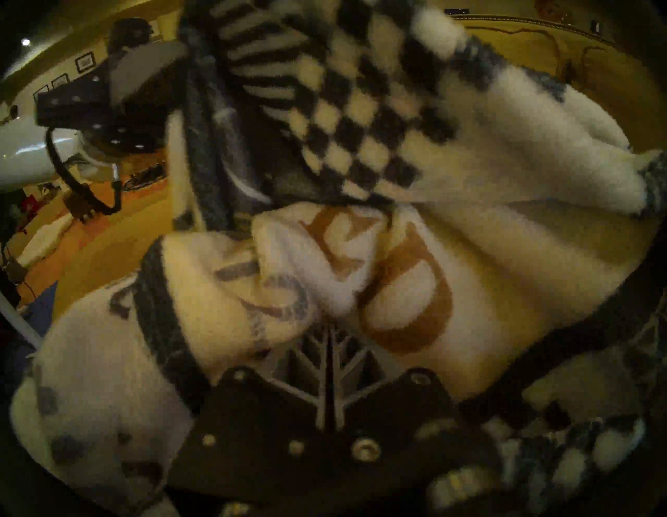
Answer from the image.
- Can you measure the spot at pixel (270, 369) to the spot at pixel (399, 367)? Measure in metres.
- roughly 0.043 metres
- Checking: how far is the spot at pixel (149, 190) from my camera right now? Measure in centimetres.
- roughly 260.2 centimetres
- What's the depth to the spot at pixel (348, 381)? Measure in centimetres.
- roughly 8.0 centimetres
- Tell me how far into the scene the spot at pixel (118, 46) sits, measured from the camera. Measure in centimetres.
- roughly 14.3 centimetres
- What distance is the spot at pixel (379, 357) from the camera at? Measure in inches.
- roughly 3.4 inches
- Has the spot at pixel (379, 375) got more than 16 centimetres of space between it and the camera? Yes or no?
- no
